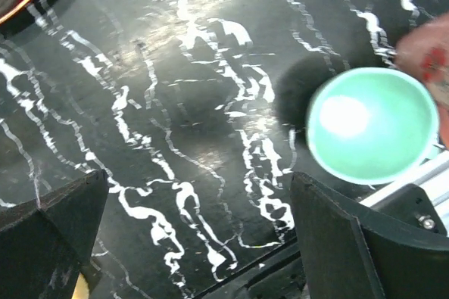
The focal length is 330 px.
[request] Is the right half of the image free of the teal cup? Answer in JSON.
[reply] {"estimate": "no"}
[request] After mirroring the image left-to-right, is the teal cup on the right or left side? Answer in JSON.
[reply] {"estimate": "left"}
